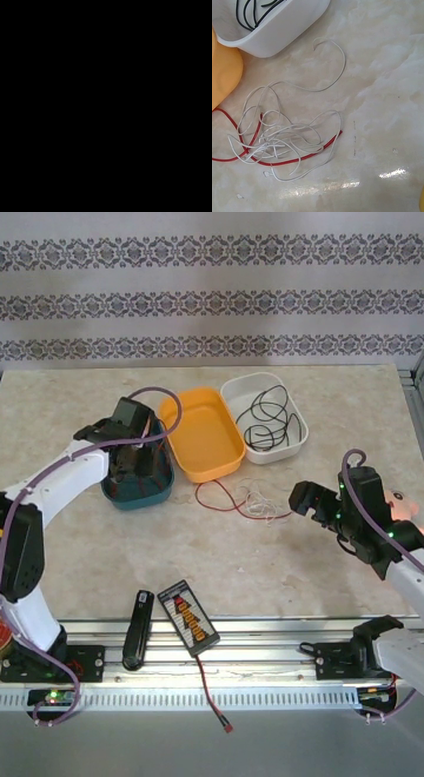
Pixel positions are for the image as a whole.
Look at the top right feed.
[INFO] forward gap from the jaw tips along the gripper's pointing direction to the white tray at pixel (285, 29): 21 cm
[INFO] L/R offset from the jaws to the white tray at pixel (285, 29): left by 3 cm
